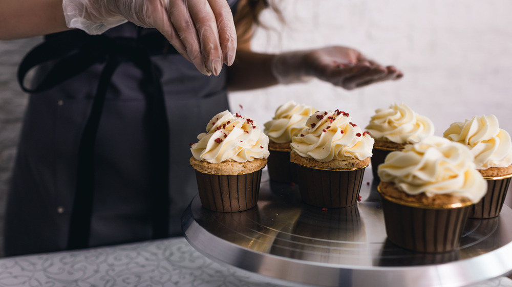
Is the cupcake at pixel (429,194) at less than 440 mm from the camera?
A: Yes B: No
A
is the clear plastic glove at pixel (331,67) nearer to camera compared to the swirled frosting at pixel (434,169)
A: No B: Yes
A
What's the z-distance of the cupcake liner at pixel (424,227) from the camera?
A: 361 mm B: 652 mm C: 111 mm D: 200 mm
A
